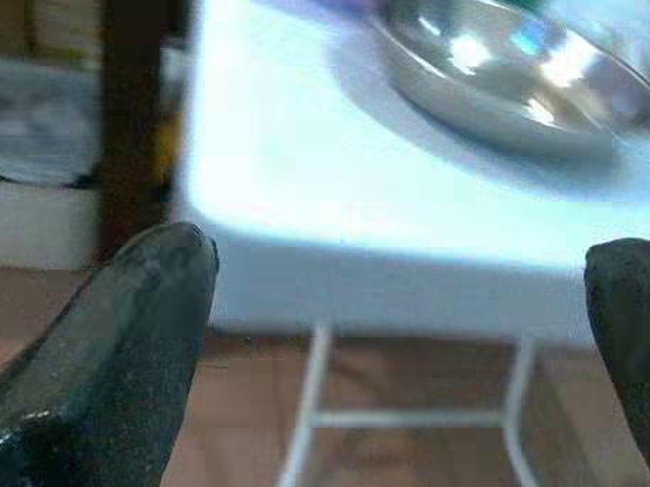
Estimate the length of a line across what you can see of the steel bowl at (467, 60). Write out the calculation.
Real span ~ 14.4 cm
Edge pixels: (373, 21), (630, 128)
Span in the image = sqrt((630 - 373)**2 + (128 - 21)**2) = 278 px
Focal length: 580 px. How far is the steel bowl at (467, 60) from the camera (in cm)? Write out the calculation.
Depth = focal length * real span / span in the image = 580 * 14.4 / 278 = 30.0 cm
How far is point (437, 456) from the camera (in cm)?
95.4
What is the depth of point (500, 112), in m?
0.253
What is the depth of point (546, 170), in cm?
25.6
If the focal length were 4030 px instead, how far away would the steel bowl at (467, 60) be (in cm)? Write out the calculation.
Depth = focal length * real span / span in the image = 4030 * 14.4 / 278 = 208.7 cm
